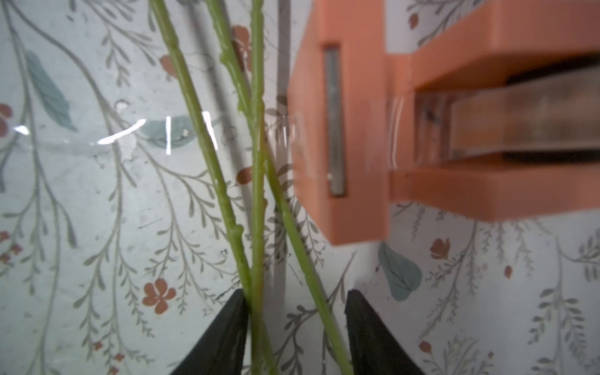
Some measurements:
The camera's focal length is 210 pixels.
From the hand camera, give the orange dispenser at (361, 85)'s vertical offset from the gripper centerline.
Roughly 8.6 cm up.
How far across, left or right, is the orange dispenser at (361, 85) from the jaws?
Maybe 1.1 cm right.
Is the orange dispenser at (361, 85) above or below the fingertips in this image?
In the image, the orange dispenser at (361, 85) is above the fingertips.
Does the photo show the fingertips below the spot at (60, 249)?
Yes.
